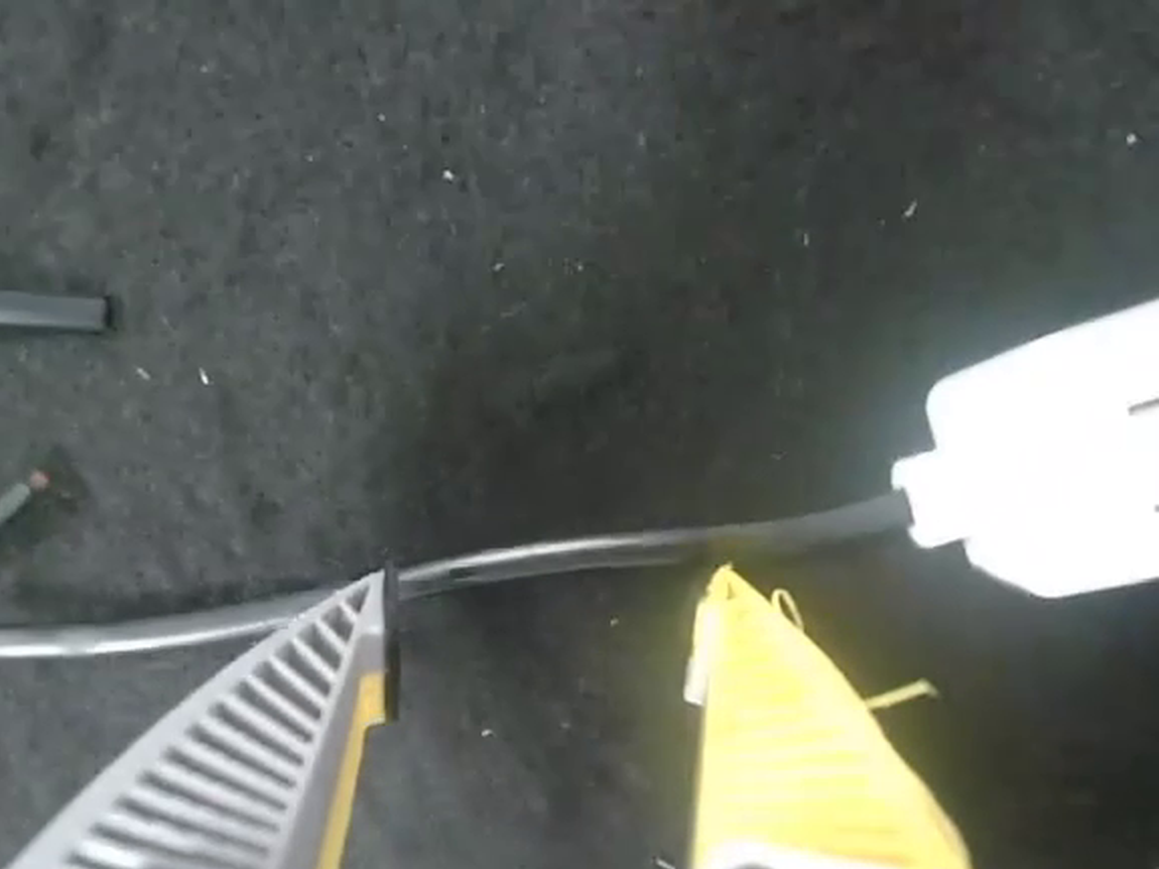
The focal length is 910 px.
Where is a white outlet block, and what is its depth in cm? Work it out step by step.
Position in the image: (1049, 474)
Edge pixels: (1024, 343), (1024, 589)
Size in the image = 589 - 343 = 246 px
Physical size ≈ 3.0 cm
Distance = focal length · physical size / size in the image = 910 · 3.0 / 246 = 11.1 cm
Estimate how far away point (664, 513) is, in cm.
13.1
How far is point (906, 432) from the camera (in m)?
0.127
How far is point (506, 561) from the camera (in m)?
0.132
